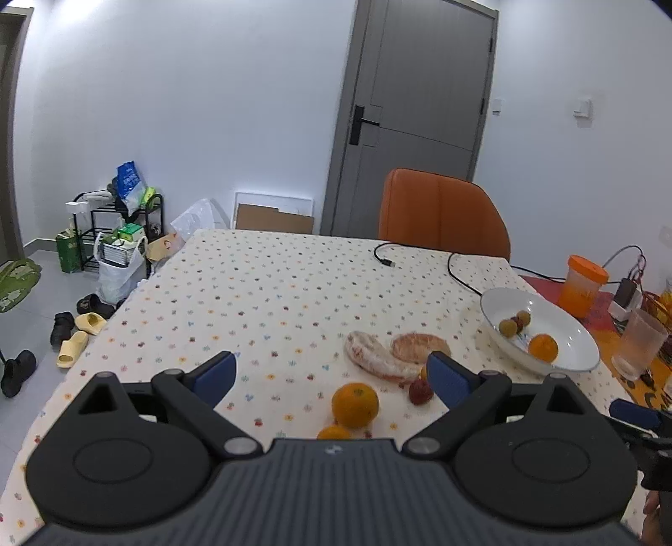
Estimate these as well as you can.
- Is the separation between the spot at column 266, row 196 and the camera under 100 inches? Answer yes or no.
- yes
- How far is the spot at column 452, row 451 from where the picture was taken? Roughly is fine.
- 2 inches
- Now find how far the spot at column 473, row 274 is from the spot at column 452, row 451. Roughly is fine.
- 23 inches
